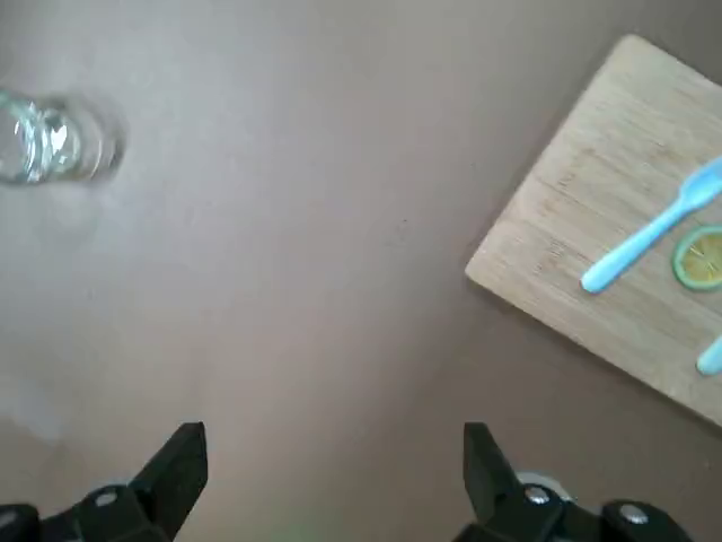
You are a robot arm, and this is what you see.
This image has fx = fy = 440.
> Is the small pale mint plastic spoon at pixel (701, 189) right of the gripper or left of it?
Right
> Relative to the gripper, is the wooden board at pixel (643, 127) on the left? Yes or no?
No
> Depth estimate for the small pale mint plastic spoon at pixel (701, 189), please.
371 millimeters
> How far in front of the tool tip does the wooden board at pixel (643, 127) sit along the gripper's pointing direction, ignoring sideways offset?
230 millimeters
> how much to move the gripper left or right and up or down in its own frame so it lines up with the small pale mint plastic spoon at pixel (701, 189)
Right: 298 millimeters; up: 101 millimeters
